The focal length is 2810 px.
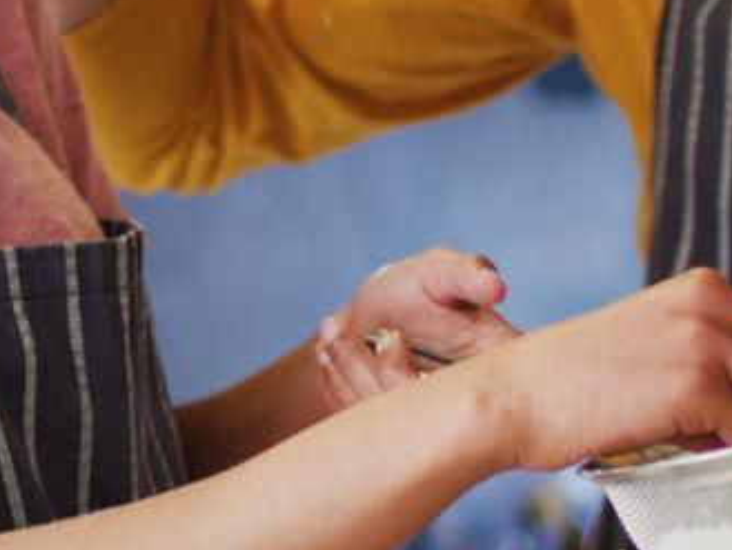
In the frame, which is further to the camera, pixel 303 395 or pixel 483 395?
pixel 303 395

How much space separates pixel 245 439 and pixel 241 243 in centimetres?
241

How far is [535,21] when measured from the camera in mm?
1707

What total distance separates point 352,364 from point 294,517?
207 mm

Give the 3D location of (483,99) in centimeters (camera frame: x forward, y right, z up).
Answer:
(183, 8, 11)

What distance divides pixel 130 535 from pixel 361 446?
0.27 ft

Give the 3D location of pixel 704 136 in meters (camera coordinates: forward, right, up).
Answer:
(1.55, 0.18, 0.08)

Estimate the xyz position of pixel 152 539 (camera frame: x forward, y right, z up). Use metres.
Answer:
(0.94, -0.07, -0.09)

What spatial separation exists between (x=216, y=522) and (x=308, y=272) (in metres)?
2.84

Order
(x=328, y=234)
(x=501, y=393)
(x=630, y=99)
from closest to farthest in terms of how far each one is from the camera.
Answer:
1. (x=501, y=393)
2. (x=630, y=99)
3. (x=328, y=234)

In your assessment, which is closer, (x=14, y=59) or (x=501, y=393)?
(x=501, y=393)

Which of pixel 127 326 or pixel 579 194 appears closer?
pixel 127 326

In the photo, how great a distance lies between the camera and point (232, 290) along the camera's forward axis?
12.1 feet

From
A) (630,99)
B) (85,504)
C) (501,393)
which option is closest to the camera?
(501,393)

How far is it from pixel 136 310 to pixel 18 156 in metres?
0.08

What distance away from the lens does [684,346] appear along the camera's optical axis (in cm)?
93

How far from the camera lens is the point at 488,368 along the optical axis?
943 mm

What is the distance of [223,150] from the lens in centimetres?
176

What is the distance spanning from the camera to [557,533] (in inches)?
155

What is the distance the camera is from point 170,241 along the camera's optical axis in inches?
143

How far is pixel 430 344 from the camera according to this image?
1137mm

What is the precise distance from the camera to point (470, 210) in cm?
398

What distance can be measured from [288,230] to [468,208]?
0.33 meters
